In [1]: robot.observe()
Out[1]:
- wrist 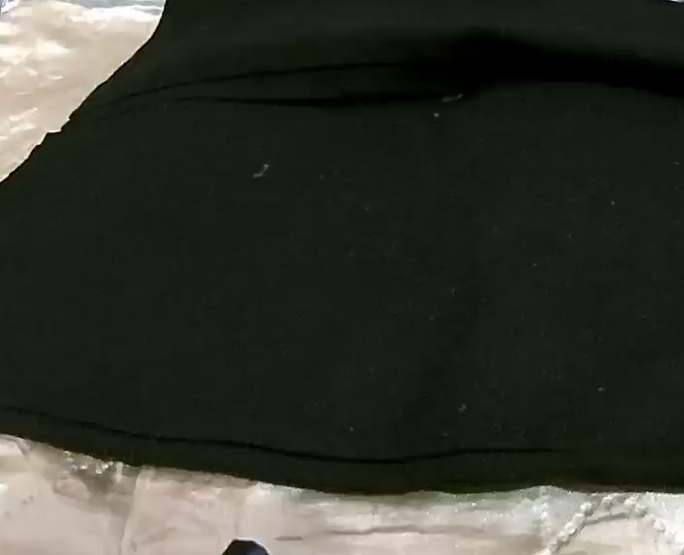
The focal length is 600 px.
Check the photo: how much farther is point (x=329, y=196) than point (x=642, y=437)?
9.1 cm.

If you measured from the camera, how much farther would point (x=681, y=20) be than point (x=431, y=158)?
4.5 cm.

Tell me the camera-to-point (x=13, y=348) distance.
16.4 cm.

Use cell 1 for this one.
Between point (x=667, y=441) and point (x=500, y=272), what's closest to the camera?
Point (x=667, y=441).

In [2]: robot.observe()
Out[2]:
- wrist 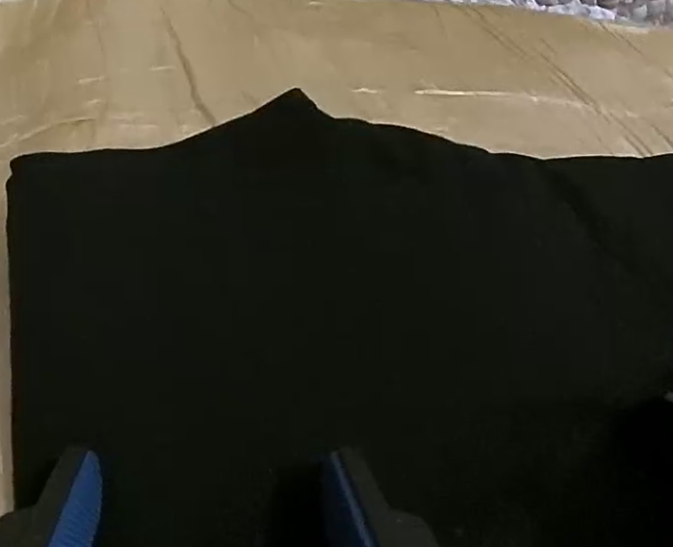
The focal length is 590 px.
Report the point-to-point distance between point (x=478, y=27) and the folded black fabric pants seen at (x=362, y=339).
34.4 cm.

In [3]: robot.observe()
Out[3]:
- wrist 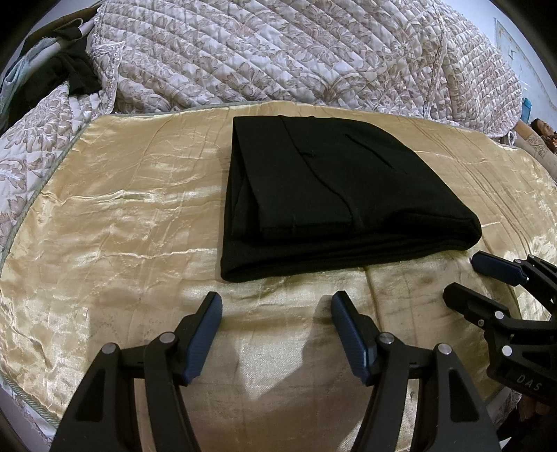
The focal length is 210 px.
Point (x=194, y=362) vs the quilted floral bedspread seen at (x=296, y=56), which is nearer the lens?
Point (x=194, y=362).

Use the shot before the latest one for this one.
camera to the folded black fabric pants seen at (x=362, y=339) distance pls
15.3 cm.

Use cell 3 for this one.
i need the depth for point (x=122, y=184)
19.1 cm.

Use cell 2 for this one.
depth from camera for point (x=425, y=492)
12.7 cm.

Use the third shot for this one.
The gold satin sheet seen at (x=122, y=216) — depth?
16.5 cm.

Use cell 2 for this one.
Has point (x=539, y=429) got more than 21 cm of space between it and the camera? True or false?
False.

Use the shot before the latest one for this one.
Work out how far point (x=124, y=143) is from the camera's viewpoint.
21.5 cm.

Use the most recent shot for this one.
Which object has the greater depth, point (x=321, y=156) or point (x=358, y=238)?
Point (x=321, y=156).

